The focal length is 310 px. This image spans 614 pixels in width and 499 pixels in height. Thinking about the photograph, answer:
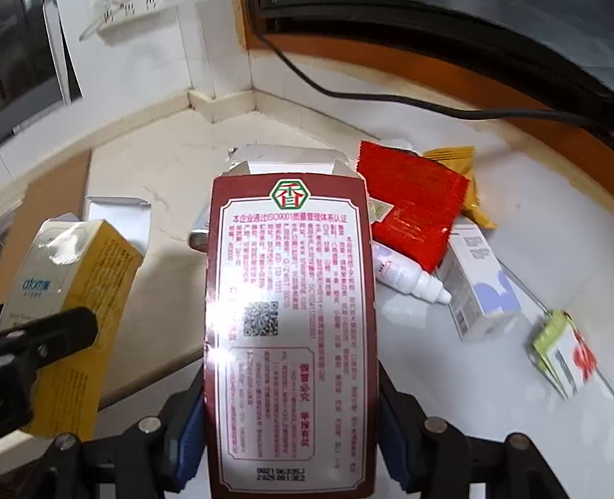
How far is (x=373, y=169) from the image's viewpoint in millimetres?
228

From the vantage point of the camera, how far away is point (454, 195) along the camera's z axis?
181mm

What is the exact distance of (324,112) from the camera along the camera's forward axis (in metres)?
0.332

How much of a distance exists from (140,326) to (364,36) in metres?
0.317

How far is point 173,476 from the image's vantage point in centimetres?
5.4

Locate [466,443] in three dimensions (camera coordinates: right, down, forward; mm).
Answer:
(43, 50, 60)

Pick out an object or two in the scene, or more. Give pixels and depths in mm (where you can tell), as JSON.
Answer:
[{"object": "small white dropper bottle", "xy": [409, 277], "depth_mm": 188}, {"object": "red foil wrapper", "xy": [415, 207], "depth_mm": 205}, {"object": "black cable", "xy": [389, 98]}]

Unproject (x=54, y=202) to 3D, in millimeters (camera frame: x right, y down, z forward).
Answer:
(-346, -78, 312)

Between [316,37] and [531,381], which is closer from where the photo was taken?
[531,381]

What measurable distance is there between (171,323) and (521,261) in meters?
0.262

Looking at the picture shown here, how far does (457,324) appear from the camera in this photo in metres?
0.179

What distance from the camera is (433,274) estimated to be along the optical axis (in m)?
0.205

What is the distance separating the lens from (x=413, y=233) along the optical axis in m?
0.200

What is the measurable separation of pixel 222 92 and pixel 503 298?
472 millimetres

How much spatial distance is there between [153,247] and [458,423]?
0.863 feet

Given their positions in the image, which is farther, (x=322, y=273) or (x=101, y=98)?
(x=101, y=98)

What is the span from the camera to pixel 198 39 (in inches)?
14.90
